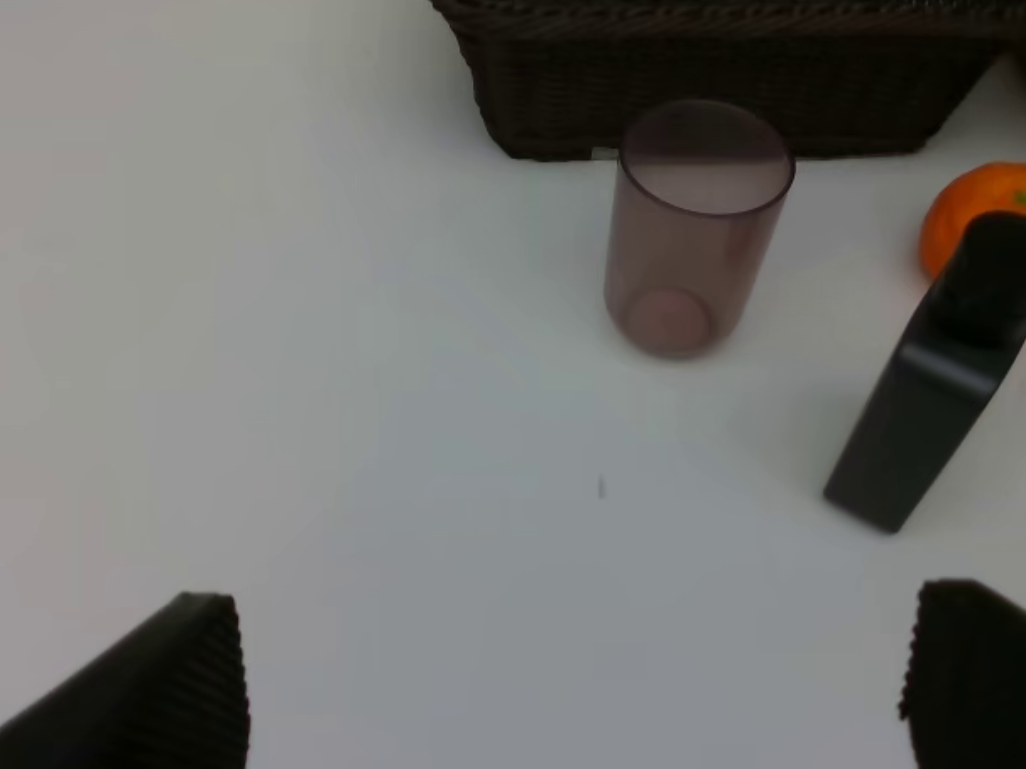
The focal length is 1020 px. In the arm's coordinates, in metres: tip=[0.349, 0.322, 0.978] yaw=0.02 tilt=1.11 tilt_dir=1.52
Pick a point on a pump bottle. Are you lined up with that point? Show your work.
Pump bottle: pixel (942, 401)
Going straight down, the gripper lands: below the image
Offset right in the image ≈ 0.148 m
Offset up in the image ≈ 0.155 m
Image right, in the arm's axes = (cos(yaw), sin(yaw)) = (cos(0.02), sin(0.02)) = (1.000, 0.020)
Image up, in the arm's axes = (-sin(yaw), cos(yaw)) = (-0.020, 1.000)
Move = offset right * image right + offset up * image up = 0.148 * (1.000, 0.020) + 0.155 * (-0.020, 1.000) = (0.145, 0.158) m
New position = tip + move = (0.349, 0.322) + (0.145, 0.158) = (0.494, 0.480) m
Distance to move = sqrt(0.145^2 + 0.158^2) = 0.214 m
Lined up (within 0.02 m)? 0.214 >= 0.02, so no
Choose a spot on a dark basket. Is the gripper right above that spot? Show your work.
Dark basket: pixel (725, 51)
Going straight down, the gripper lands: below the image
Offset right in the image ≈ 0.098 m
Offset up in the image ≈ 0.346 m
Image right, in the arm's axes = (cos(yaw), sin(yaw)) = (cos(0.02), sin(0.02)) = (1.000, 0.020)
Image up, in the arm's axes = (-sin(yaw), cos(yaw)) = (-0.020, 1.000)
Move = offset right * image right + offset up * image up = 0.098 * (1.000, 0.020) + 0.346 * (-0.020, 1.000) = (0.091, 0.348) m
New position = tip + move = (0.349, 0.322) + (0.091, 0.348) = (0.440, 0.670) m
Distance to move = sqrt(0.091^2 + 0.348^2) = 0.360 m
Lined up (within 0.02 m)? 0.360 >= 0.02, so no
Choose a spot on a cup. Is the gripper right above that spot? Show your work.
Cup: pixel (697, 229)
Going straight down, the gripper lands: below the image
Offset right in the image ≈ 0.074 m
Offset up in the image ≈ 0.232 m
Image right, in the arm's axes = (cos(yaw), sin(yaw)) = (cos(0.02), sin(0.02)) = (1.000, 0.020)
Image up, in the arm's axes = (-sin(yaw), cos(yaw)) = (-0.020, 1.000)
Move = offset right * image right + offset up * image up = 0.074 * (1.000, 0.020) + 0.232 * (-0.020, 1.000) = (0.069, 0.233) m
New position = tip + move = (0.349, 0.322) + (0.069, 0.233) = (0.418, 0.555) m
Distance to move = sqrt(0.069^2 + 0.233^2) = 0.243 m
Lined up (within 0.02 m)? 0.243 >= 0.02, so no
